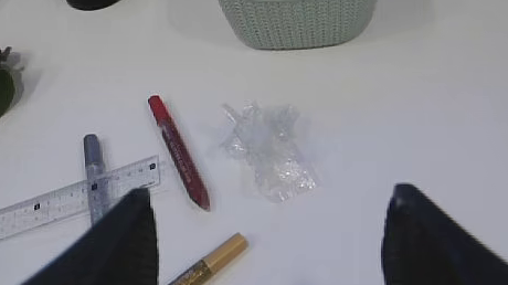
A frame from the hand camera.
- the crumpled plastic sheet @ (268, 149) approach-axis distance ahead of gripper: 29.2 centimetres.
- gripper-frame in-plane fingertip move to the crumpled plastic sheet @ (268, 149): 0.6 centimetres right, then 16.2 centimetres down.
